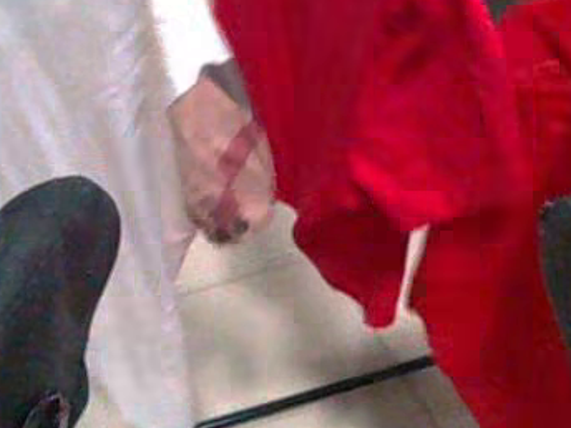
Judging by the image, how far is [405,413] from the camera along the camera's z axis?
39.50 inches

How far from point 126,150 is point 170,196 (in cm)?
4.0

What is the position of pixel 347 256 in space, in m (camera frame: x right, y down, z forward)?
(0.050, 0.034, 0.548)

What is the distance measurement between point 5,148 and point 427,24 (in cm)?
31.3

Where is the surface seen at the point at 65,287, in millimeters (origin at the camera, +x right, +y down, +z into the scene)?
(-26, 9, 80)

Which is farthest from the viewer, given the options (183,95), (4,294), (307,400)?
(307,400)

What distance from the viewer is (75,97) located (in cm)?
42.3

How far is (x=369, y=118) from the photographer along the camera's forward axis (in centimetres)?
41.8

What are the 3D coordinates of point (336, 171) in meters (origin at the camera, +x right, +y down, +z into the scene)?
(0.034, -0.029, 0.457)

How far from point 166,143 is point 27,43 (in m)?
0.115

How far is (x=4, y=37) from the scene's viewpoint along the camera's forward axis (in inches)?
16.63

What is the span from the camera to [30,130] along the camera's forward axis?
18.32 inches

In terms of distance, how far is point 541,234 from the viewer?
0.333 feet

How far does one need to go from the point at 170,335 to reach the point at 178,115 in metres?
0.239

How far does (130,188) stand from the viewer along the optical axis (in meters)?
0.445

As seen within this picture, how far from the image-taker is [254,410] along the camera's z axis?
1.007 metres

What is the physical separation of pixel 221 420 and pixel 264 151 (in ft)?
2.233

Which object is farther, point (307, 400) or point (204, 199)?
point (307, 400)

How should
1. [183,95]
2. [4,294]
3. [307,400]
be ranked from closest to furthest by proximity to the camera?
1. [4,294]
2. [183,95]
3. [307,400]

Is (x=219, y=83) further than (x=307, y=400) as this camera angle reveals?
No

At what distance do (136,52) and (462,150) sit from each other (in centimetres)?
19.6

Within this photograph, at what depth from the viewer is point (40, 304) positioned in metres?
0.073
